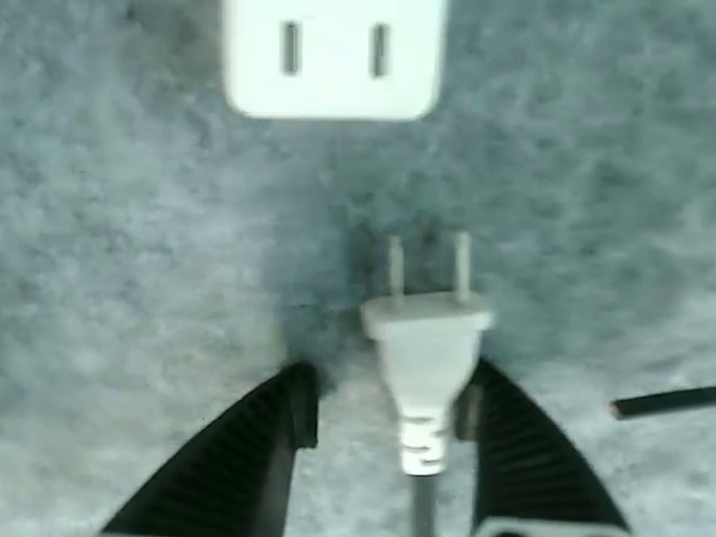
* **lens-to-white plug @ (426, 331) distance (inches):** 4.1
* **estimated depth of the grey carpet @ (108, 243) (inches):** 3.9
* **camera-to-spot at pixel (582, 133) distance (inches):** 3.8
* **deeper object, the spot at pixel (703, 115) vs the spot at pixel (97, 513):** spot at pixel (97, 513)
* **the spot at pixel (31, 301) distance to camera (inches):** 4.1
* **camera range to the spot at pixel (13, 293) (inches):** 4.0
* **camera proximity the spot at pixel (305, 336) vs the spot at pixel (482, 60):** spot at pixel (482, 60)
